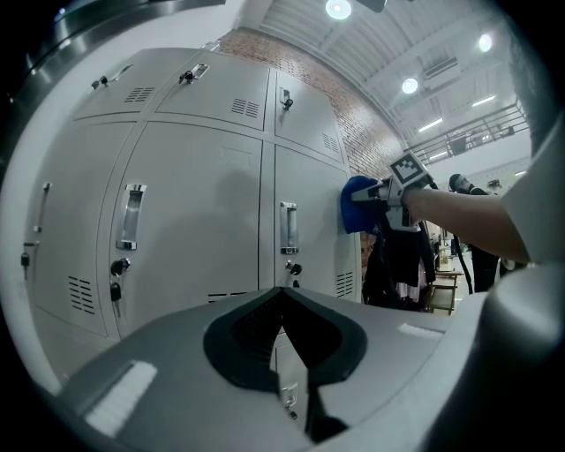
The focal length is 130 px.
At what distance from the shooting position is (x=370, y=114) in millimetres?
2536

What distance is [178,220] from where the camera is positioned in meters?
0.18

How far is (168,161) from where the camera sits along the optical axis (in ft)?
0.59

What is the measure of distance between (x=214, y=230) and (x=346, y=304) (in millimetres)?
208

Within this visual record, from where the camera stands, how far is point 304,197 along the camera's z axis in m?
0.30

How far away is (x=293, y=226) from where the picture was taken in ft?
0.91

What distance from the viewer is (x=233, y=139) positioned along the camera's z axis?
0.806 feet

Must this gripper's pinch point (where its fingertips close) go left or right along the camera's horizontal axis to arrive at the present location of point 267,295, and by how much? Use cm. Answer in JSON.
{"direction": "left", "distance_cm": 1.9}

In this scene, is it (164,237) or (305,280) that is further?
(305,280)

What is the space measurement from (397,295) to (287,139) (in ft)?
3.70

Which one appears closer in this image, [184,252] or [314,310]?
[314,310]

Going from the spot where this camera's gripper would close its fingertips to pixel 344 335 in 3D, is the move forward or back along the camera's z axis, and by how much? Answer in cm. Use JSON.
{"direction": "back", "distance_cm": 6.4}

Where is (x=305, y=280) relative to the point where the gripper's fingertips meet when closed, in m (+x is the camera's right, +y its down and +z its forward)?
(0.041, 0.066, 0.162)

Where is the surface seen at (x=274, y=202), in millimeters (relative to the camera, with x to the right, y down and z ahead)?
(-18, -45, 266)

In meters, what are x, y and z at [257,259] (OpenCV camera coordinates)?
(-0.046, 0.063, 0.233)

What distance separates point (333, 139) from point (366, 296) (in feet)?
3.51

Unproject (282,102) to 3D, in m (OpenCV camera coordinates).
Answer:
(-0.001, -0.392, 0.339)

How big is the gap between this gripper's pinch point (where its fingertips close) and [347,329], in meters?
0.07

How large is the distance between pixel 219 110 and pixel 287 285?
1.379 ft

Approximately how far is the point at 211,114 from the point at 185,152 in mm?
121

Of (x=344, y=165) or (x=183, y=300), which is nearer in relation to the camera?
(x=183, y=300)

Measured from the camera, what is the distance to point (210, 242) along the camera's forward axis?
0.20m

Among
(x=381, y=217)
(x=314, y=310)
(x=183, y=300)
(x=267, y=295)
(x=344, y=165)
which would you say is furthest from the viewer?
(x=344, y=165)

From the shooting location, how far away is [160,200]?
171mm

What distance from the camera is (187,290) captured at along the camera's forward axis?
17.1cm

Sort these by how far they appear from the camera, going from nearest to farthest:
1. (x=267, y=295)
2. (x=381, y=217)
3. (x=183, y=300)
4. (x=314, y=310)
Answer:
(x=314, y=310), (x=267, y=295), (x=183, y=300), (x=381, y=217)

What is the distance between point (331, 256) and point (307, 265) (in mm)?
77
